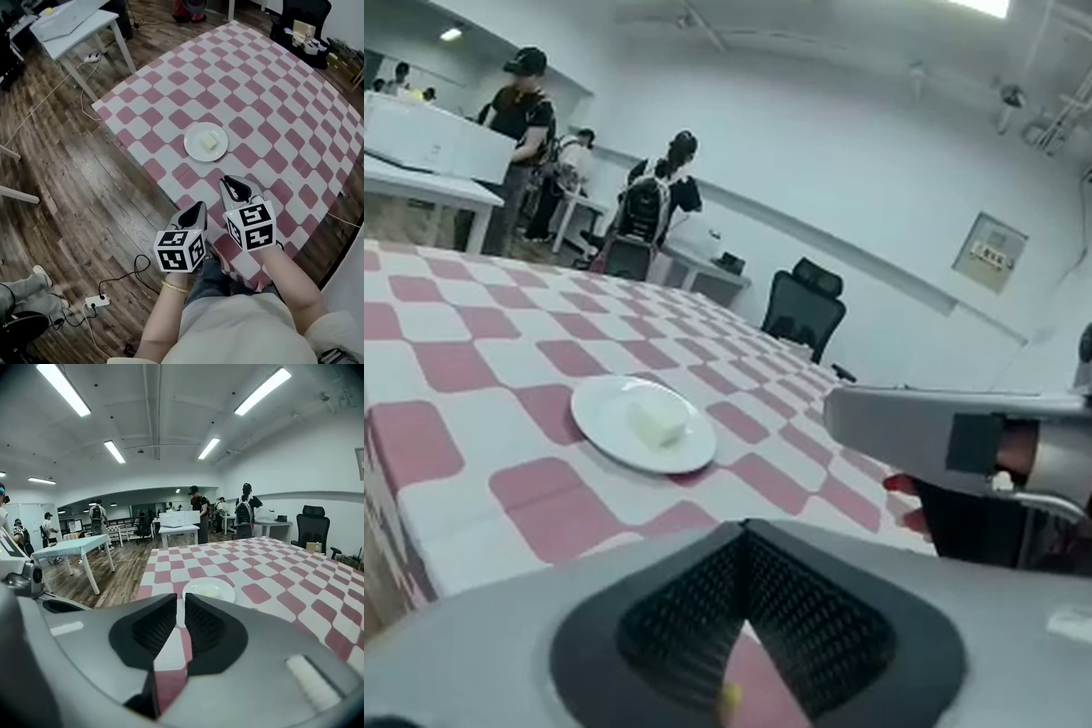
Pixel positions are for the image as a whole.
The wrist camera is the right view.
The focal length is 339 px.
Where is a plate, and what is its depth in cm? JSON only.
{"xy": [608, 426], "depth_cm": 30.2}
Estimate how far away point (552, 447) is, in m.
0.251
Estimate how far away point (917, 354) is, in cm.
266.8
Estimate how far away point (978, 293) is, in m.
2.397
